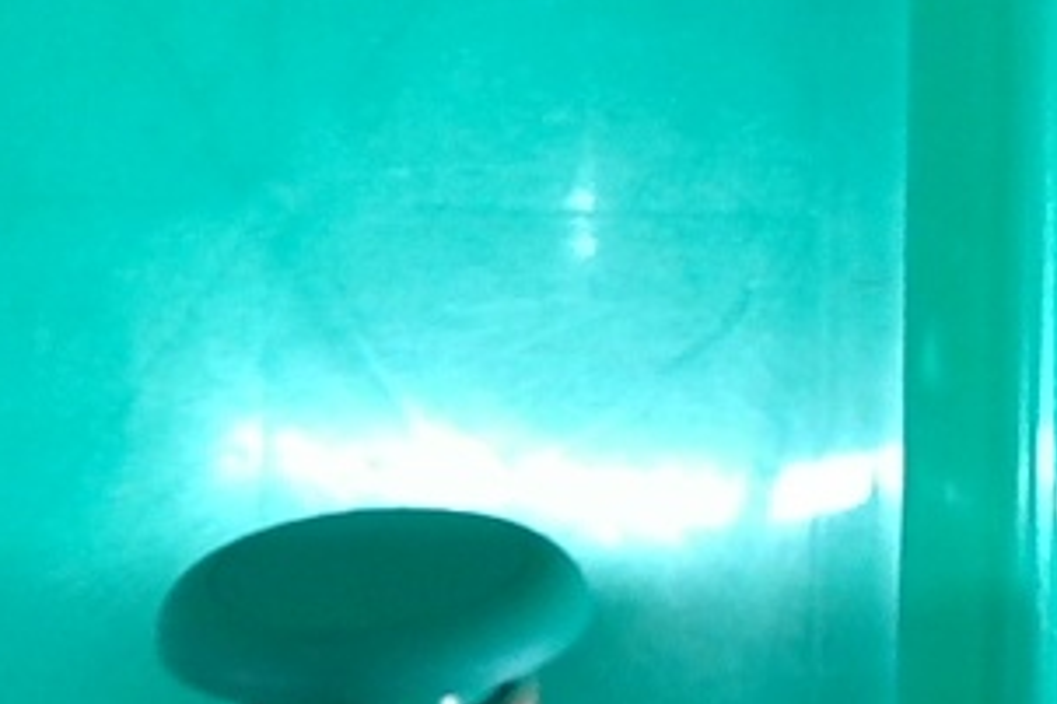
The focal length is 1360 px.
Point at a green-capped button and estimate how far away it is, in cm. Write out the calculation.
Location: (379, 621)
Edges: (159, 623), (582, 623)
Apparent span = 582 − 159 = 423 px
True span ≈ 4.0 cm
Distance from the camera = focal length × true span ÷ apparent span = 1360 × 4.0 ÷ 423 = 12.9 cm
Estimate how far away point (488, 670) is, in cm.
12.2
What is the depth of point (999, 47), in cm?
21.3
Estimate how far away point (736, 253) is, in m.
0.224
